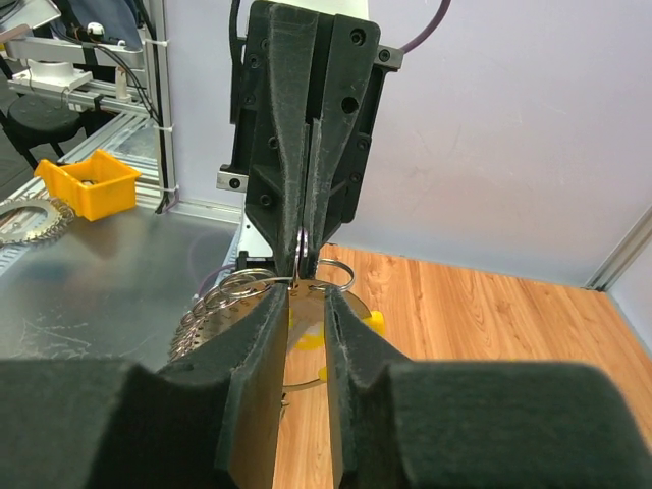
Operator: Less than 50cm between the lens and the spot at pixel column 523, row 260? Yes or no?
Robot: no
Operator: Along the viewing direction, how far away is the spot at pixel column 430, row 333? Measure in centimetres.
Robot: about 71.2cm
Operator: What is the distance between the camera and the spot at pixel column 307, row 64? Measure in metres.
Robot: about 0.176m
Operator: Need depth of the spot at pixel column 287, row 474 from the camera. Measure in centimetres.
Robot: about 49.1cm
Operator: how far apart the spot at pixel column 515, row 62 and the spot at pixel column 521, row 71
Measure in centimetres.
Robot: about 2.0cm
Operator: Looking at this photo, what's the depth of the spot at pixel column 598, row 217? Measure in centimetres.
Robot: about 84.4cm
